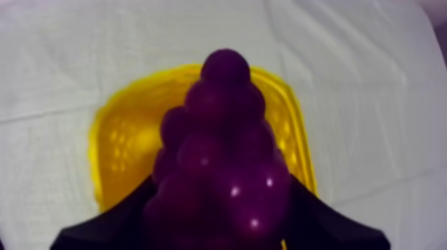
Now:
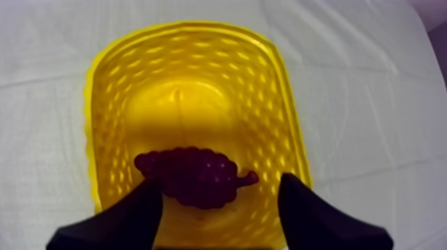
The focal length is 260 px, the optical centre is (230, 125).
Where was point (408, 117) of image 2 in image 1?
[416, 128]
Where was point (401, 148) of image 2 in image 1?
[408, 161]
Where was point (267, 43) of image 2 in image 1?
[280, 83]
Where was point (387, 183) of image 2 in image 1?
[393, 198]
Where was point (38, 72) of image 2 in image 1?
[37, 107]
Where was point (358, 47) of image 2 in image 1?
[368, 59]
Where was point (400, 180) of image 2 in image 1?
[406, 193]
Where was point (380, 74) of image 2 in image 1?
[390, 86]
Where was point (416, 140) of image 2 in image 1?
[423, 151]
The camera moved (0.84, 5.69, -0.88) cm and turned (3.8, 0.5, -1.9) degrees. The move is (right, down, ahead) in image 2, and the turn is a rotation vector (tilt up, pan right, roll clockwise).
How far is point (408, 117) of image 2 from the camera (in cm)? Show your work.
Same point in image 1: (416, 128)
Lens distortion: too large to triangulate
Depth by eye ~ 39.1 cm
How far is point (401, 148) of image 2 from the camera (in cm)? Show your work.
Same point in image 1: (408, 161)
Lens distortion: too large to triangulate
Depth by eye ~ 37.2 cm
